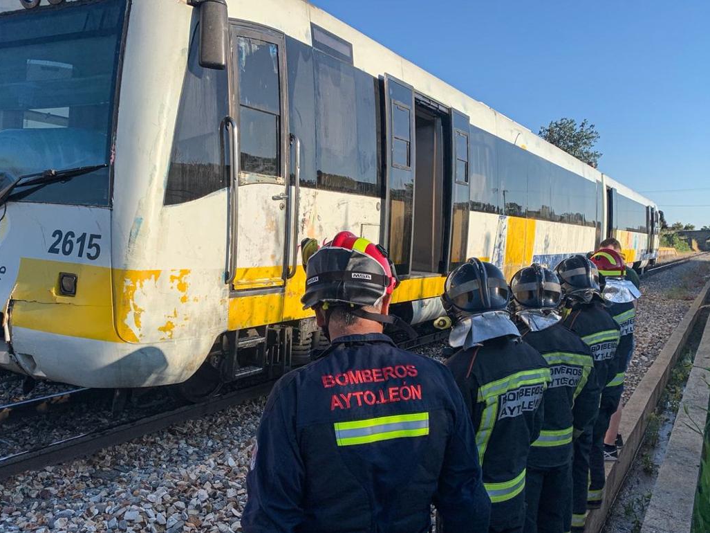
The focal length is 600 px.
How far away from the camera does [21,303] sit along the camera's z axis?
414 cm

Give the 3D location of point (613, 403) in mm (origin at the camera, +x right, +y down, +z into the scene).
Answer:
(1846, 981, 4396)

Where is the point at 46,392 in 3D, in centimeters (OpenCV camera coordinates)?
(-293, 119, 561)

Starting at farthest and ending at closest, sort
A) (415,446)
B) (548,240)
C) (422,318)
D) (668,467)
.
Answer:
(548,240) > (422,318) > (668,467) > (415,446)

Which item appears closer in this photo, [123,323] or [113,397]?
[123,323]

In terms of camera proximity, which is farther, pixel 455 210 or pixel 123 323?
pixel 455 210

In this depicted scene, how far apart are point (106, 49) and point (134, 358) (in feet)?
7.15

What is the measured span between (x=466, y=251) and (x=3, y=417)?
6.01 meters

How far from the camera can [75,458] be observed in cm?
420

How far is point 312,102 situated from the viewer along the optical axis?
5.44 meters

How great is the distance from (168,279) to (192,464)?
53.8 inches

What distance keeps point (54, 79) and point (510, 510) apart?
4.21 meters

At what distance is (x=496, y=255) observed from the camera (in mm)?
9779

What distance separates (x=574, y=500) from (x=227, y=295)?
2709 millimetres

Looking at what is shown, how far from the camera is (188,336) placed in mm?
4246

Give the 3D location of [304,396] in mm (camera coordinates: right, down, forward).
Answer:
(-136, 347, 1611)

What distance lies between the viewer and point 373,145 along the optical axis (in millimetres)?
6393

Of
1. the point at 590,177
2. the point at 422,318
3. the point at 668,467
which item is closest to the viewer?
the point at 668,467

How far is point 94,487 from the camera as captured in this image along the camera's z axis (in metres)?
3.88

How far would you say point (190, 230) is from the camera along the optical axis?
423 cm

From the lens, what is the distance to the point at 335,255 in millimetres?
1851

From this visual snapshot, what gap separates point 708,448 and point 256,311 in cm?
374

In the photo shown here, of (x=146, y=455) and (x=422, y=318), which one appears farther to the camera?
(x=422, y=318)
